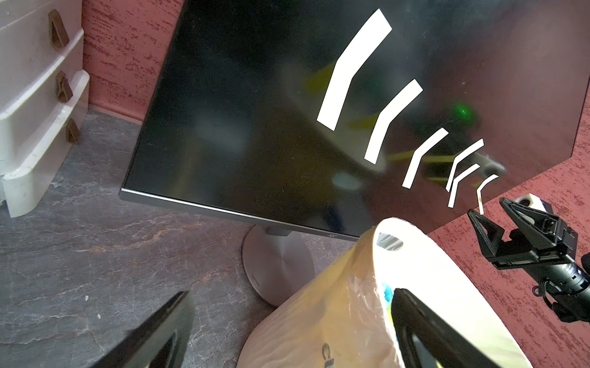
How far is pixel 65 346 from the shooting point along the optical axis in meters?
0.24

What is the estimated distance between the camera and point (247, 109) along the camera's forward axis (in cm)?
15.6

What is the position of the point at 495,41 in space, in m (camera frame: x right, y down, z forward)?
(0.161, -0.105, 0.164)

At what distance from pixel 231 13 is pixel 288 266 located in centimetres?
46.2

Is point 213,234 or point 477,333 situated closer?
point 477,333

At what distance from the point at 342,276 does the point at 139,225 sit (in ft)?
1.16

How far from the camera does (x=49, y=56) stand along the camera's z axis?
0.862 ft

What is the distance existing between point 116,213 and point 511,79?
55.2 cm

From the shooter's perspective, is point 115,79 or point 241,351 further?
point 115,79

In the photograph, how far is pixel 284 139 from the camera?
18.5 centimetres

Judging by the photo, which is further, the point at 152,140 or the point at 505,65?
the point at 505,65

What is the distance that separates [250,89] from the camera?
14.5 centimetres

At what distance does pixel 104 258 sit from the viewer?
30.7 centimetres

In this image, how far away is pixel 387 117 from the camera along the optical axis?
19.6 centimetres

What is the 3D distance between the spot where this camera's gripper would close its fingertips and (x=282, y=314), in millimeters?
220

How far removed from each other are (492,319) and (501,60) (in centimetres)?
29.9

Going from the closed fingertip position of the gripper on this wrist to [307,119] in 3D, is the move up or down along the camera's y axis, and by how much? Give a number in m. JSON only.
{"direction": "up", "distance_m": 0.101}

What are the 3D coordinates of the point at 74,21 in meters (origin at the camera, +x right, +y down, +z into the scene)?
(-0.331, -0.228, 0.312)

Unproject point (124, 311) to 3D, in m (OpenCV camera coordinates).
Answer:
(-0.233, 0.168, 0.285)

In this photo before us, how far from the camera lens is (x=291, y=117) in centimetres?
17.1

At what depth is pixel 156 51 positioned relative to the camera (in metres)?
0.43

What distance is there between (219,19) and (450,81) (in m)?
0.19

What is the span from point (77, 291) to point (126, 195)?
198mm

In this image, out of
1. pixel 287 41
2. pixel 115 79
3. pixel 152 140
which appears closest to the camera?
pixel 287 41

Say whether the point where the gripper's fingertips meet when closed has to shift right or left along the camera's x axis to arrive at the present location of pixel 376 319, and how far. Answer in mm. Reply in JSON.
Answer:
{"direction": "right", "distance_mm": 57}

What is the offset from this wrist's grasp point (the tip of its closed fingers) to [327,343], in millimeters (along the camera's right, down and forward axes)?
(29, 78, 81)

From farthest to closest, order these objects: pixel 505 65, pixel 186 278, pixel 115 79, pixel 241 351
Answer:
pixel 115 79
pixel 186 278
pixel 241 351
pixel 505 65
